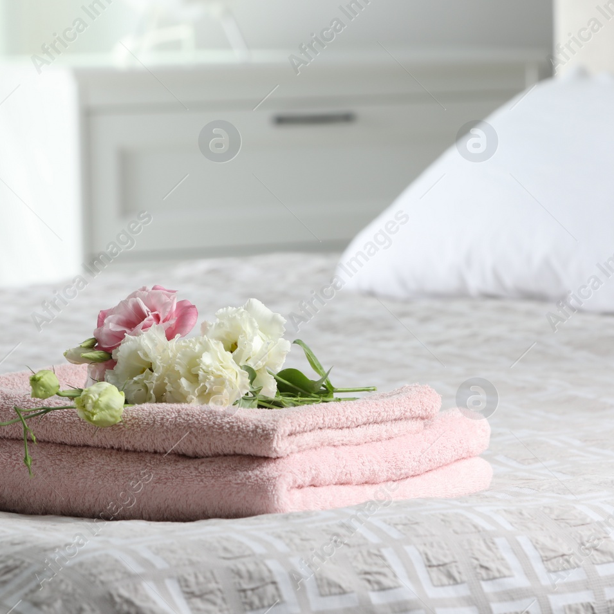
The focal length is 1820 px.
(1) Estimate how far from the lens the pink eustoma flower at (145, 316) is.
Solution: 116.9 centimetres.
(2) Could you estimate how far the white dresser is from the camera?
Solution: 298.2 centimetres.
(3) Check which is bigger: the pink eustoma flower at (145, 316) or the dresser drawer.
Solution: The dresser drawer.
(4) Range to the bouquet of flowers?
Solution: 113.5 centimetres.
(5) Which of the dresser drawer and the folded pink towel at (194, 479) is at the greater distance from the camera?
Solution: The dresser drawer.
